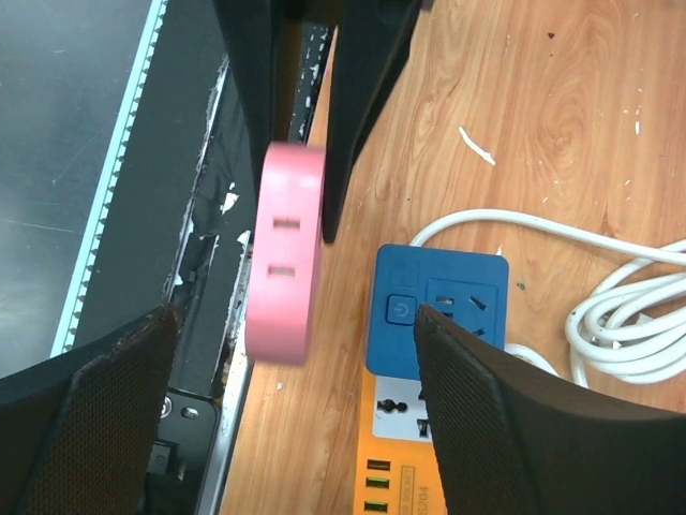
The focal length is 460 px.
### From where this photo was taken, how far away is the surface at [593, 252]?
30.4 centimetres

### I need to know if the surface at [466, 382] is closer than 4 centimetres to the camera. (Y/N)
N

### Estimate, in the real 3D scene, the distance from the surface at [593, 252] to the surface at [17, 191].
38.6 centimetres

### Tell me the distance from the camera to the surface at [228, 200].
30.4 centimetres

### What distance separates the surface at [466, 382] from the surface at [228, 200]?
23.8 centimetres

